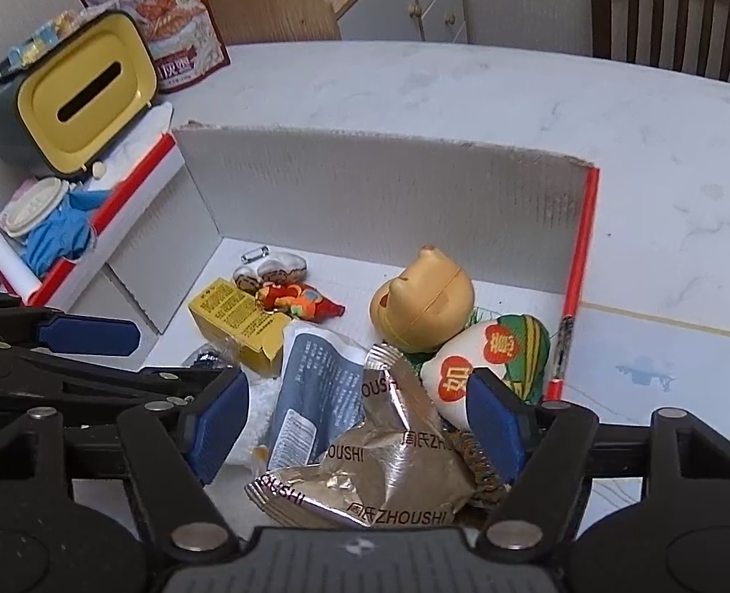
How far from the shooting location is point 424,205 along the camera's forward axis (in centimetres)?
31.0

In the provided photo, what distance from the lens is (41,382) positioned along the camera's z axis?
0.133 meters

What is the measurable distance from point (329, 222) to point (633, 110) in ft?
0.972

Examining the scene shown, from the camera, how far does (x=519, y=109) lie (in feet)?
1.467

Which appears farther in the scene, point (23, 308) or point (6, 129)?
point (6, 129)

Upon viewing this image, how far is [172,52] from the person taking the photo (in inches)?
22.28

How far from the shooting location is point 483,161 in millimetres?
266

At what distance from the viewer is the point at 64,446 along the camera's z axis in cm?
7.6

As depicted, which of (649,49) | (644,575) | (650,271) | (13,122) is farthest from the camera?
(649,49)

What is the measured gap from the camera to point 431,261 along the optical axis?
0.879ft

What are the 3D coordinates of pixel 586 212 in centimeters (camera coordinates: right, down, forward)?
(10.0, -3.6, 22.4)

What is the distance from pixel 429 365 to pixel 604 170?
23.7 centimetres

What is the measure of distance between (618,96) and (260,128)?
0.334 m

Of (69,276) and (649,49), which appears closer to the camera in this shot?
(69,276)

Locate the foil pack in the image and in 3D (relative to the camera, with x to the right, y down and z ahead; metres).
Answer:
[392,460], at (0.011, 0.064, 0.201)

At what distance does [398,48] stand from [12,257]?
0.469 meters

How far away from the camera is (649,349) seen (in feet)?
0.946

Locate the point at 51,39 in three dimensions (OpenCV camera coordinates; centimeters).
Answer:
(-31.9, -25.4, 42.9)
